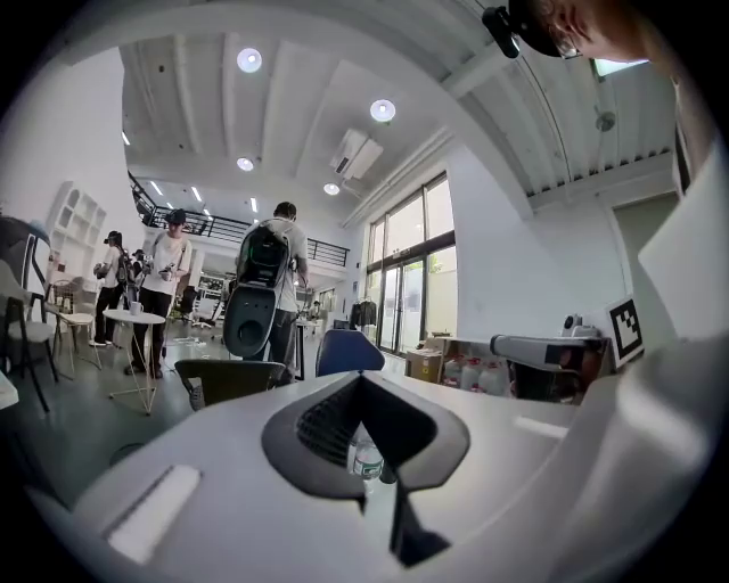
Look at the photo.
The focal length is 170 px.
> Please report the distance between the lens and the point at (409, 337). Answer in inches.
147.2
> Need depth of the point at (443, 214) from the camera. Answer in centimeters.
342.8
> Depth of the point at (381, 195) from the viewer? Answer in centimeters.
485.9
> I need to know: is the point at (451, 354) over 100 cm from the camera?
yes
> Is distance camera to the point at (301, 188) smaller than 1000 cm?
yes
